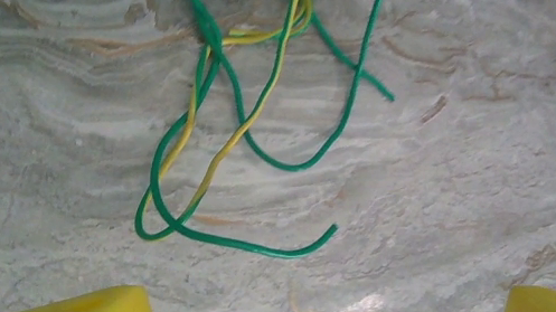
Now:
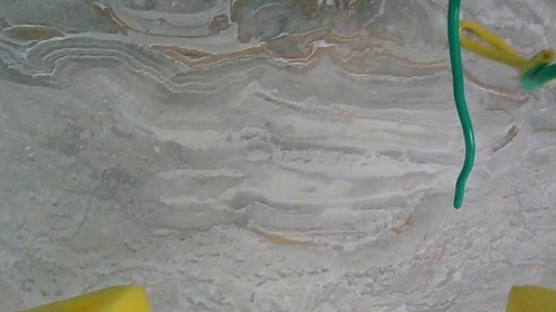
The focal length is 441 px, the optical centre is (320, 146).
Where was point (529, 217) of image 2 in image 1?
[460, 182]
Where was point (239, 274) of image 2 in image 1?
[173, 257]
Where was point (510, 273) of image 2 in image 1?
[443, 236]
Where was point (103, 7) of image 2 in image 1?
[9, 2]
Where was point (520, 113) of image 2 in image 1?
[448, 83]
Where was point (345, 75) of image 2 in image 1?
[269, 57]
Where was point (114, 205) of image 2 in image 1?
[39, 200]
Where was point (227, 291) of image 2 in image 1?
[161, 273]
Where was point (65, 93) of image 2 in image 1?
out of view
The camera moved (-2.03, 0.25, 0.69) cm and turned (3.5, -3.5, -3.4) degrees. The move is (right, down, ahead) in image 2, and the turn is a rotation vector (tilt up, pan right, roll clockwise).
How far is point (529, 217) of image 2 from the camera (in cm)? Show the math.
In image 1: (460, 182)
Lens distortion: small
With the camera's turn undone = (460, 182) rotated by (-3.5, 3.5, 3.4) degrees = (488, 220)
Disparity in x = 488 - 529 = -41 px
Pixels from centre = 488 - 320 = 168 px
Depth = (focal length * move right - pixels from centre * move ahead) / disparity = (441 * (-2.03) - 168 * 0.69) / (-41) = (-895.23 - 115.92) / (-41) = -1011.15 / (-41) = 24.7 cm
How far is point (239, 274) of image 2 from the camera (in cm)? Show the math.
In image 1: (173, 257)
Lens distortion: small
With the camera's turn undone = (173, 257) rotated by (-3.5, 3.5, 3.4) degrees = (193, 276)
Disparity in x = 193 - 239 = -46 px
Pixels from centre = 193 - 320 = -127 px
Depth = (focal length * move right - pixels from centre * move ahead) / disparity = (441 * (-2.03) - (-127) * 0.69) / (-46) = (-895.23 - (-87.63)) / (-46) = -807.6 / (-46) = 17.6 cm
